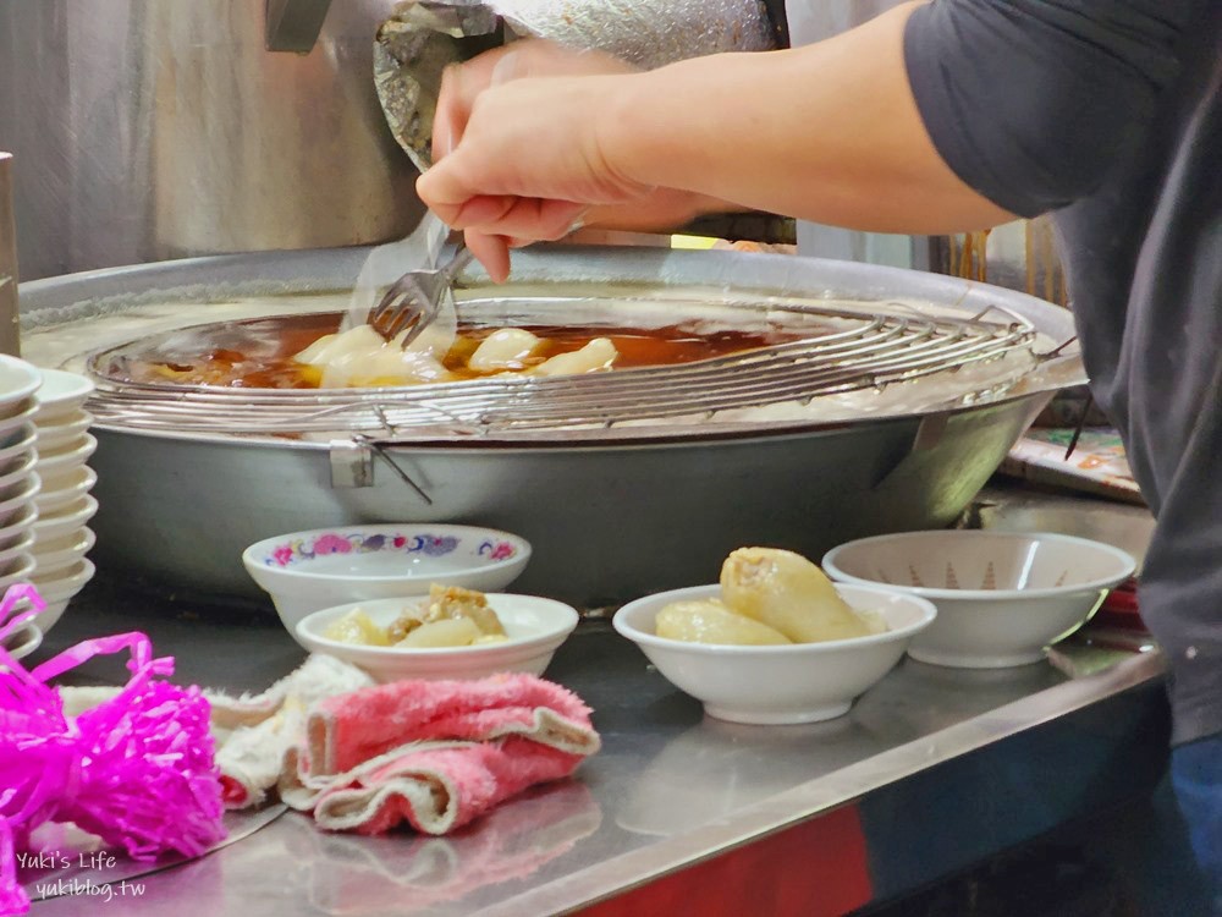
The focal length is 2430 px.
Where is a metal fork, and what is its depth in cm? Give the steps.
Position in the image: (416, 298)
Endpoints: (378, 333), (469, 250)
Apparent size = sqrt((469 - 378)^2 + (333 - 250)^2) = 123 px
True size ≈ 8.6 cm
Depth = focal length * true size / apparent size = 2430 * 8.6 / 123 = 169.9 cm
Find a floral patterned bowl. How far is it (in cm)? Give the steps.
Position in the image: (379, 564)
Endpoints: (249, 574), (528, 552)
Apparent size = sqrt((528 - 249)^2 + (574 - 552)^2) = 280 px
True size ≈ 14.7 cm
Depth = focal length * true size / apparent size = 2430 * 14.7 / 280 = 127.6 cm
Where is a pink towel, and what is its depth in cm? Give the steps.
Position in the image: (434, 750)
Endpoints: (282, 779), (588, 723)
Apparent size = sqrt((588 - 282)^2 + (779 - 723)^2) = 311 px
True size ≈ 13.8 cm
Depth = focal length * true size / apparent size = 2430 * 13.8 / 311 = 107.8 cm
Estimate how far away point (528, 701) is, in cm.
110.6
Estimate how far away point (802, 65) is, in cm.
107.0
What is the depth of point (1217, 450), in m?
1.10
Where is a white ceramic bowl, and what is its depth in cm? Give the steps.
Position in the image: (777, 666)
Endpoints: (623, 635), (902, 654)
Apparent size = sqrt((902 - 623)^2 + (654 - 635)^2) = 280 px
True size ≈ 13.3 cm
Depth = focal length * true size / apparent size = 2430 * 13.3 / 280 = 115.4 cm
